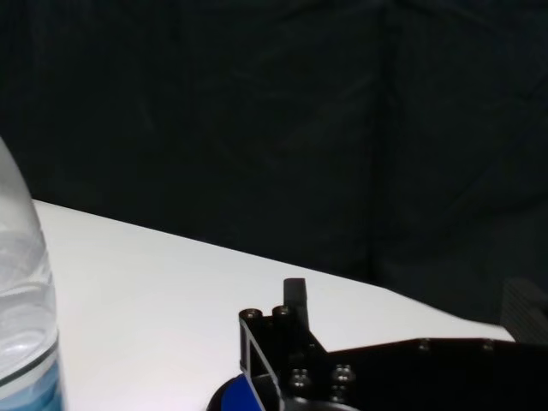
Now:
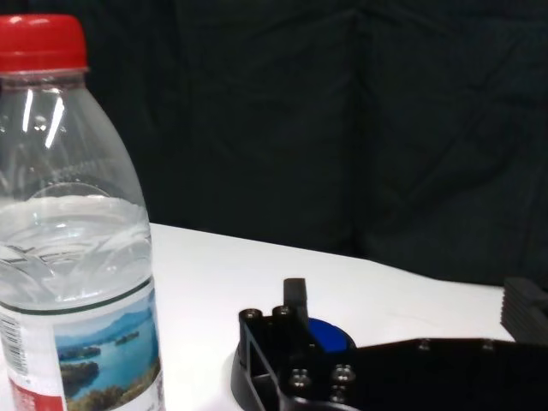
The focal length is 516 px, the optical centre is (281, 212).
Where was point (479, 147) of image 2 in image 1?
[523, 168]
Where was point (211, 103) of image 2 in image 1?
[214, 99]
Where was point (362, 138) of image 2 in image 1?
[384, 148]
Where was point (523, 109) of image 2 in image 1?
out of view
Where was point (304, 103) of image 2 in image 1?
[319, 104]
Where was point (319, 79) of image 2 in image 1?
[338, 77]
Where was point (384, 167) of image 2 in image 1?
[408, 183]
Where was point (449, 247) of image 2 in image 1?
[480, 282]
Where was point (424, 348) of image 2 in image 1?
on the gripper
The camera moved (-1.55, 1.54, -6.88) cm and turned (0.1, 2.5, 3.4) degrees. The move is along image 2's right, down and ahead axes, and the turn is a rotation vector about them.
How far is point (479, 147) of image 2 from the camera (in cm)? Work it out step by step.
In image 1: (523, 168)
Lens distortion: small
Corrected for the turn = (523, 168) rotated by (-0.1, -2.5, -3.4) degrees = (493, 156)
Shift in x = 493 - 479 = 14 px
Pixels from centre = 493 - 281 = 212 px
Depth = (focal length * move right - pixels from centre * move ahead) / shift = (516 * (-1.55) - 212 * (-6.88)) / 14 = (-799.8 - (-1458.56)) / 14 = 658.76 / 14 = 47.1 cm
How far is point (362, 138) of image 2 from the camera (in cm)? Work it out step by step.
In image 1: (384, 148)
Lens distortion: small
Corrected for the turn = (384, 148) rotated by (-0.1, -2.5, -3.4) degrees = (357, 144)
Shift in y = 144 - 138 = 6 px, too small to triangulate
Depth ≈ 52.7 cm
